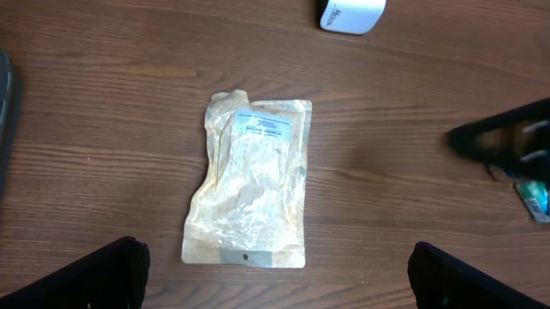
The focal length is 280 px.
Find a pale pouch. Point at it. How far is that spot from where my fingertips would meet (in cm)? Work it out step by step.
Where the fingertips would meet: at (273, 253), depth ≈ 9.5 cm
Pale pouch: at (243, 230), depth ≈ 34.5 cm
Forward = object depth - fingertip depth = 34.5 - 9.5 = 25.0 cm
Right of the fingertips ≈ -3.9 cm
Down from the fingertips ≈ 5.9 cm
Distance = sqrt(forward^2 + right^2 + down^2) = sqrt(25.0^2 + (-3.9)^2 + 5.9^2) = 26.0 cm
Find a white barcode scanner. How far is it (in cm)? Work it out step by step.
Position in the image: (350, 16)
Opposite edges: (320, 17), (379, 17)
Span in the image = 379 - 320 = 59 px
Actual span ≈ 8.8 cm
Depth = focal length * actual span / span in the image = 280 * 8.8 / 59 = 41.8 cm
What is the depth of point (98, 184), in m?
0.338
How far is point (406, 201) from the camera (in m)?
0.433
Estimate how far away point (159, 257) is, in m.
0.341
